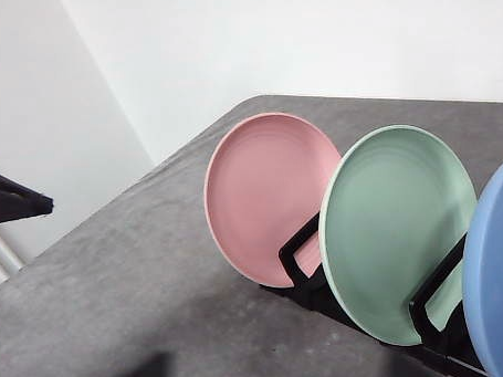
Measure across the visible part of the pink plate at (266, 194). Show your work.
Physical size ≈ 19.2 cm
Opposite edges: (234, 268), (291, 115)
Size in the image = sqrt((291 - 234)^2 + (268 - 115)^2) = 163 px
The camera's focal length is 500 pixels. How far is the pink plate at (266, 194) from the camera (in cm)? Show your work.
Distance from the camera = focal length * physical size / size in the image = 500 * 19.2 / 163 = 58.9 cm
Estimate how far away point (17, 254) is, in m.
1.550
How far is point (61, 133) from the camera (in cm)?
153.7
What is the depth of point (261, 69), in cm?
107.8
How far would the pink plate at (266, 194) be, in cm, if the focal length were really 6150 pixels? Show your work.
Distance from the camera = focal length * physical size / size in the image = 6150 * 19.2 / 163 = 724.4 cm
